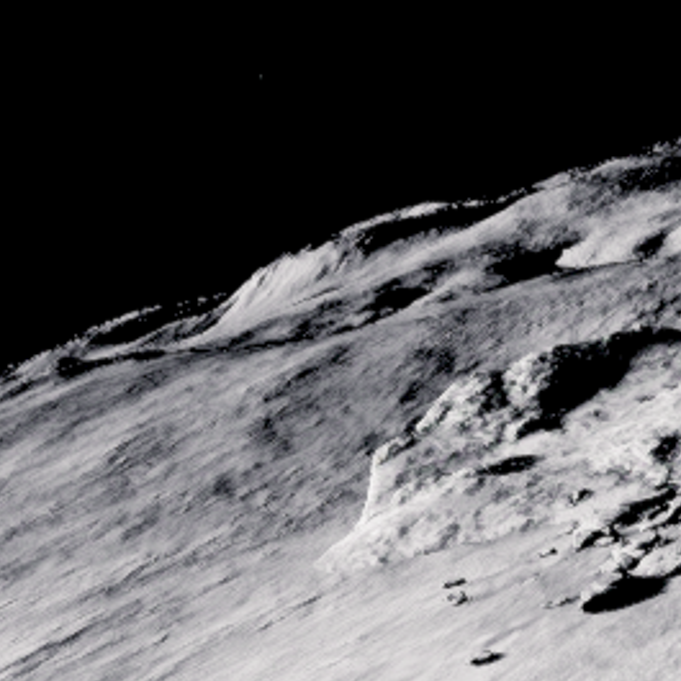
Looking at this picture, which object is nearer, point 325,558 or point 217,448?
point 325,558

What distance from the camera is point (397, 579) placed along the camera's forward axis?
86.5ft

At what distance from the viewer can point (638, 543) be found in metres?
18.8

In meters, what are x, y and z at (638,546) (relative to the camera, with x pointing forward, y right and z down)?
(18.76, 6.12, 4.49)

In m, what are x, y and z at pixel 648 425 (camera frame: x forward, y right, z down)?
(35.16, 11.78, 3.58)

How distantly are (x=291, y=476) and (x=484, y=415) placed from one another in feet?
59.0

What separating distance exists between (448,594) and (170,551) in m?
29.8

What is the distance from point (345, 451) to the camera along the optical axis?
62112 millimetres

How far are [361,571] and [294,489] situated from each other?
85.1 feet

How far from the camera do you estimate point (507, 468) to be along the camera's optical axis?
34872 millimetres

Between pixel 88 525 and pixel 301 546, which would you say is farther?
pixel 88 525

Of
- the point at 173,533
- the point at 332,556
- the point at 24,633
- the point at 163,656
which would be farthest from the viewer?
the point at 173,533

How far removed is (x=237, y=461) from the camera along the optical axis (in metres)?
68.8

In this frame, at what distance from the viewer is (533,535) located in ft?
88.3

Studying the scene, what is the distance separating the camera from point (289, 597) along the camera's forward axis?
29.1 m

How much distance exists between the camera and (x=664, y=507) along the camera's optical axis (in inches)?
912

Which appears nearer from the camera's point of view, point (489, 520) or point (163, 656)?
point (163, 656)

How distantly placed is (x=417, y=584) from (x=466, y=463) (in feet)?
58.1

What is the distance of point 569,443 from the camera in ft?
125

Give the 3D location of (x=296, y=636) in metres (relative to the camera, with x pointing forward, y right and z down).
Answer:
(22.62, -1.33, 8.30)

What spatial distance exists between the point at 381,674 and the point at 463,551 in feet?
40.6

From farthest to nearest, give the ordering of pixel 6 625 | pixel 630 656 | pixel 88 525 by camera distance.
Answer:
pixel 88 525 > pixel 6 625 > pixel 630 656

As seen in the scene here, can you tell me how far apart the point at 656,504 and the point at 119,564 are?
111ft
